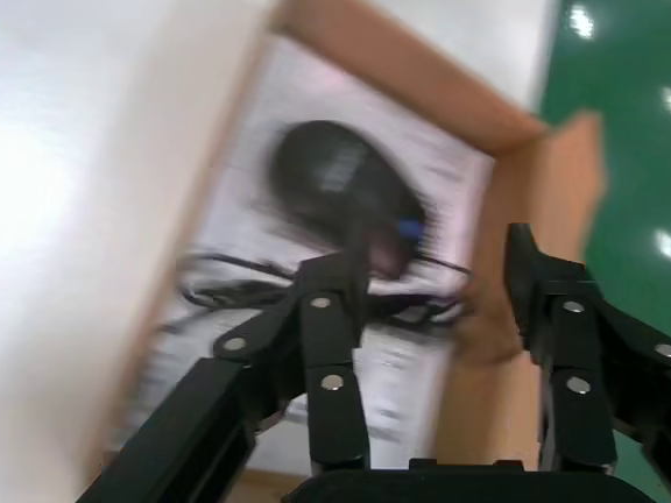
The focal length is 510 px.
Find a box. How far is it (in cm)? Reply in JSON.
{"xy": [451, 94], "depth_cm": 32.2}
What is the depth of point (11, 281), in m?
0.220
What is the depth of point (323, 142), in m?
0.294
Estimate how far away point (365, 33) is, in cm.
29.1
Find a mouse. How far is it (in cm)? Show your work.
Pixel: (338, 185)
Opposite edges: (277, 145), (423, 237)
Size in the image = √((423 − 277)² + (237 − 145)²) = 173 px
Real size ≈ 10.6 cm
Distance = focal length × real size ÷ size in the image = 510 × 10.6 ÷ 173 = 31.2 cm
